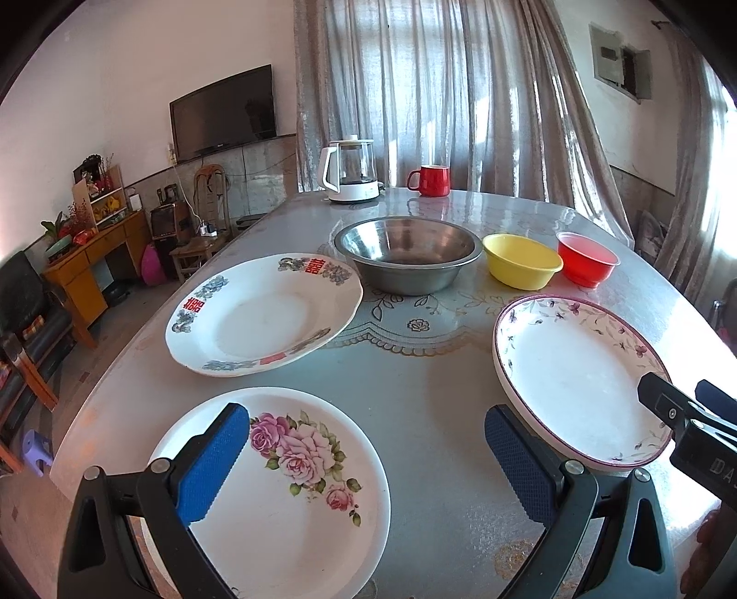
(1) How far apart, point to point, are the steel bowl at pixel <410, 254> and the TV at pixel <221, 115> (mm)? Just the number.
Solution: 2181
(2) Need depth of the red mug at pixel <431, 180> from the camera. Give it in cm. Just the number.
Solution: 68.3
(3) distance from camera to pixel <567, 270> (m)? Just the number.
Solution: 0.334
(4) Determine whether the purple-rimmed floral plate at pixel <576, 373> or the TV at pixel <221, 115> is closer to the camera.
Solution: purple-rimmed floral plate
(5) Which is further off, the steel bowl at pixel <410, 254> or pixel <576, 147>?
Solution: pixel <576, 147>
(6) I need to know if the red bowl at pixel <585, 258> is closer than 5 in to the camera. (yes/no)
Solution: no
